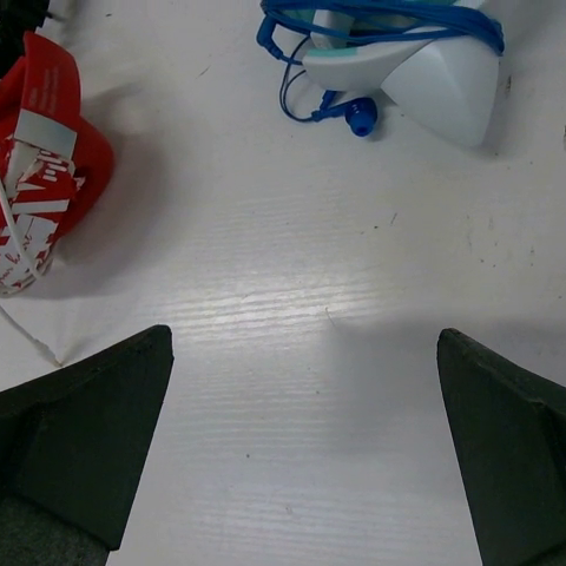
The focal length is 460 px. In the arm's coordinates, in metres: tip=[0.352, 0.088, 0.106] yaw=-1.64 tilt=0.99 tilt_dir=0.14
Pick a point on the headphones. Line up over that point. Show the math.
Headphones: at (426, 53)
Where the gripper would land: (364, 332)
Offset right in the image: about 0.037 m
Offset up in the image: about 0.113 m
Image right, in the arm's axes = (cos(yaw), sin(yaw)) = (cos(-1.64), sin(-1.64)) = (-0.069, -0.998)
Image up, in the arm's axes = (-sin(yaw), cos(yaw)) = (0.998, -0.069)
Move = offset right * image right + offset up * image up = 0.037 * (-0.069, -0.998) + 0.113 * (0.998, -0.069) = (0.110, -0.045) m
Target = tip + move = (0.352, 0.088) + (0.110, -0.045) = (0.462, 0.043) m
Distance to move = sqrt(0.110^2 + (-0.045)^2) = 0.119 m
Lined up before the move (within 0.02 m)? 0.119 >= 0.02, so no
